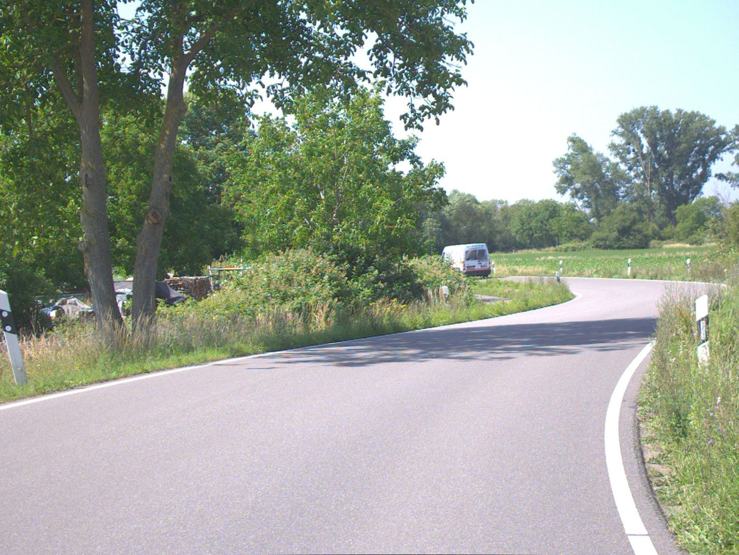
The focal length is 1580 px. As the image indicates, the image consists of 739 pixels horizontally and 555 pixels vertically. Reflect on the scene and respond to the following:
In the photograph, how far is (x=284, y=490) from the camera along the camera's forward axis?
10.0 meters

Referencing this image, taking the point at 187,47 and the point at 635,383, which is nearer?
the point at 635,383

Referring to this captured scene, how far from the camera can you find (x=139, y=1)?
31150 millimetres

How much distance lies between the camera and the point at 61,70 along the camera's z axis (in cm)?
3009

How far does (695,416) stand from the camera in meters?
11.7

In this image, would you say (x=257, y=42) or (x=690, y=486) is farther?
(x=257, y=42)

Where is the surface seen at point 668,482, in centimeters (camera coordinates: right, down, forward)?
(207, 141, 1092)

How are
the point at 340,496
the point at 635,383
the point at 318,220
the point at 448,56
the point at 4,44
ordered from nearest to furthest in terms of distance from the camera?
the point at 340,496, the point at 635,383, the point at 4,44, the point at 448,56, the point at 318,220

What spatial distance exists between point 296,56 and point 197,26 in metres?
4.04

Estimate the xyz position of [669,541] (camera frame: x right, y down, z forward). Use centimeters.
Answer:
(161, 140, 847)

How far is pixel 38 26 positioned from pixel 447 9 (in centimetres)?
712

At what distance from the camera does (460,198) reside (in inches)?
2245

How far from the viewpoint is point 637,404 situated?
50.7 feet

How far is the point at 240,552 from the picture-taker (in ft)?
26.4

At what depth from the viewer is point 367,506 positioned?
374 inches

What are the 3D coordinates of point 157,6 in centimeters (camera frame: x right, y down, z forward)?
(-357, -452, 2666)

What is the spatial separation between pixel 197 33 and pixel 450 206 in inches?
1221

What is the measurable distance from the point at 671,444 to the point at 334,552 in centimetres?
536

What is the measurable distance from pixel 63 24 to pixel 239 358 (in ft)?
32.0

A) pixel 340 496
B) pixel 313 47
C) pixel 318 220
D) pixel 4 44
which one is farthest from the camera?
pixel 318 220

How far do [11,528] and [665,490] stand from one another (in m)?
4.40

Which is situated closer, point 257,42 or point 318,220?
point 257,42

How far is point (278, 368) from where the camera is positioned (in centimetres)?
2030
